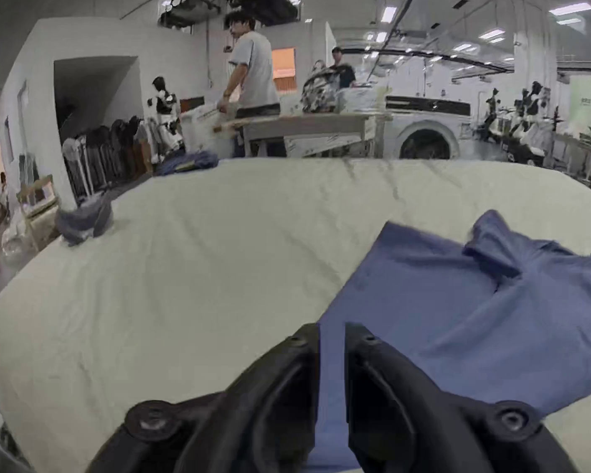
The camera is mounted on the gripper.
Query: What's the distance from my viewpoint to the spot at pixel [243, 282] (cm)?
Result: Approximately 32.7 centimeters.
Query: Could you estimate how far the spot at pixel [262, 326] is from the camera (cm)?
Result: Roughly 26.3 centimeters.
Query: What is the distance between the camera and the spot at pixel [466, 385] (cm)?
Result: Estimated at 16.1 centimeters.
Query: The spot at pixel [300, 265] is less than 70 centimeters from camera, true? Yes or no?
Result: Yes
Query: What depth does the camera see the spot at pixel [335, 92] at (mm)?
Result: About 1186 millimeters from the camera.
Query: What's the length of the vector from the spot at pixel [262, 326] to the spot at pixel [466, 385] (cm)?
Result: Best guess: 22.8 centimeters.
